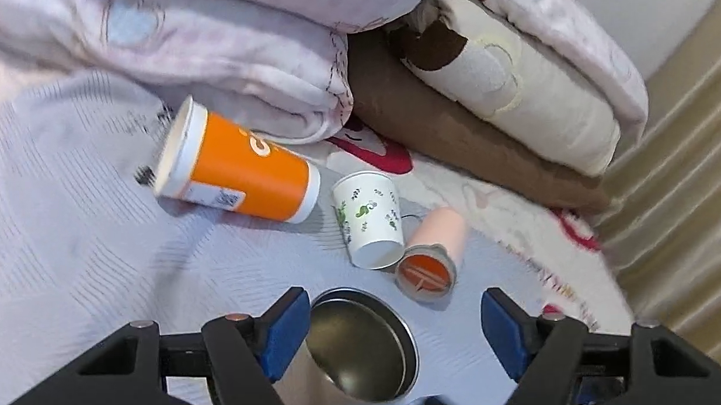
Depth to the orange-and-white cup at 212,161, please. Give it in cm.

32.0cm

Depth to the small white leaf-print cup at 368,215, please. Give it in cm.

41.5cm

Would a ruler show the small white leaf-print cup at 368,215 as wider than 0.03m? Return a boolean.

true

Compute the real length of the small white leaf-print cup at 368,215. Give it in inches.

3.9in

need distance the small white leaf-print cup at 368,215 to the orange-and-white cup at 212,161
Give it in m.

0.158m

